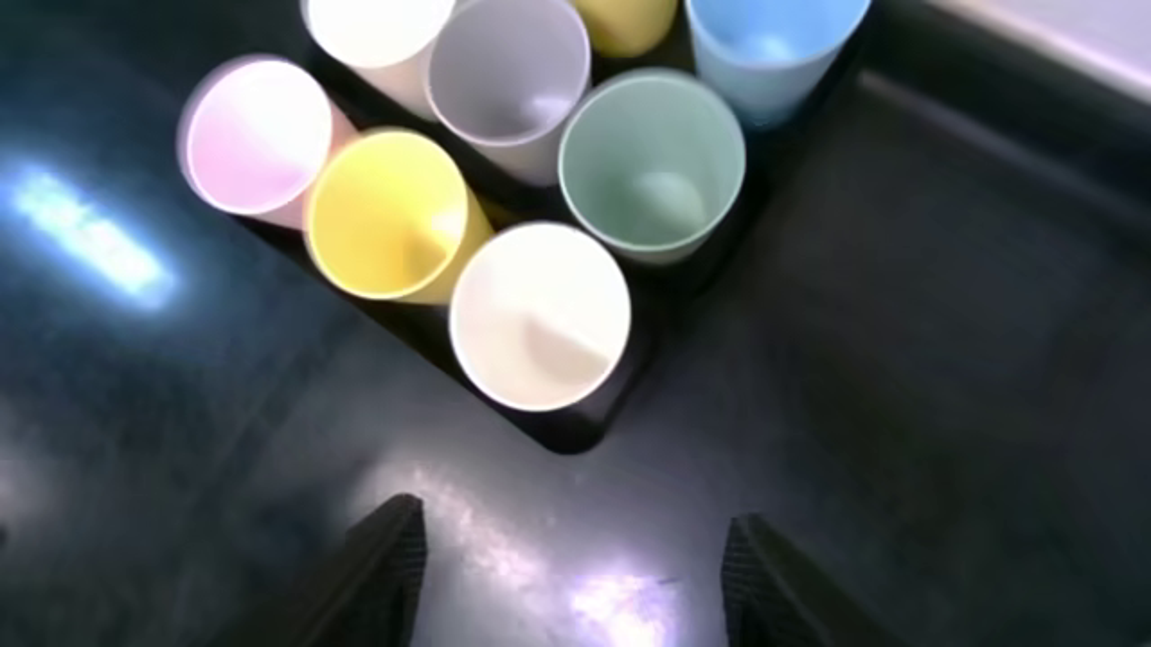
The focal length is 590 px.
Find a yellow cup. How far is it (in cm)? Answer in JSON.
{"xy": [398, 227], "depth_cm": 30.5}
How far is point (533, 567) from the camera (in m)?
0.32
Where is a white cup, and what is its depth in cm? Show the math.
Pixel: (542, 299)
Edges: (475, 383), (606, 252)
Apparent size = √((606 − 475)² + (383 − 252)²) = 185 px
Physical size ≈ 7.7 cm
Distance from the camera = focal length × physical size ÷ apparent size = 590 × 7.7 ÷ 185 = 24.6 cm
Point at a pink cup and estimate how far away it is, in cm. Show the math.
Pixel: (265, 128)
Edges: (219, 207), (301, 70)
Apparent size = √((301 − 219)² + (207 − 70)²) = 160 px
Physical size ≈ 7.4 cm
Distance from the camera = focal length × physical size ÷ apparent size = 590 × 7.4 ÷ 160 = 27.3 cm
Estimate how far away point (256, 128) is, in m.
0.29
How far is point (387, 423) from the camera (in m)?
0.34
